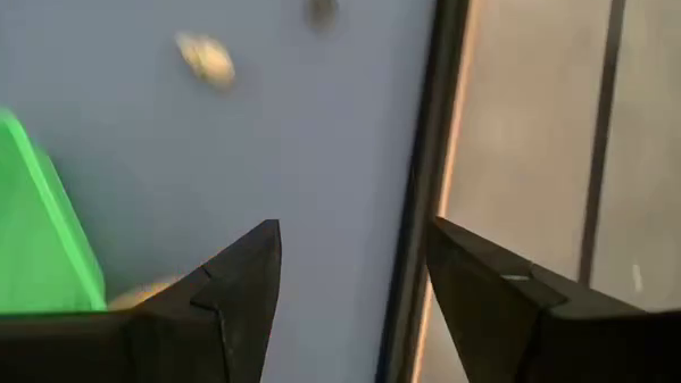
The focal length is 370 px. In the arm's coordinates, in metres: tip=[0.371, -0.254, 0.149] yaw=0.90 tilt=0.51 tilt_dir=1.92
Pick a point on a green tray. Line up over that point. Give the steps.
Green tray: pixel (25, 263)
Spot straight below the gripper: (269, 220)
Error right in the picture ≈ -0.142 m
Error up in the picture ≈ -0.023 m
Picture right, in the arm's axes = (cos(yaw), sin(yaw)) = (cos(0.90), sin(0.90)) = (0.622, 0.783)
Picture up, in the arm's axes = (-sin(yaw), cos(yaw)) = (-0.783, 0.622)
Move = error right × picture right + error up × picture up = -0.142 × (0.622, 0.783) + (-0.023) × (-0.783, 0.622) = (-0.070, -0.125) m
Goal = tip + move = (0.371, -0.254) + (-0.070, -0.125) = (0.301, -0.379) m
Length of the move = √((-0.070)² + (-0.125)²) = 0.143 m
Already lined up (within 0.02 m)? 0.143 ≥ 0.02, so no
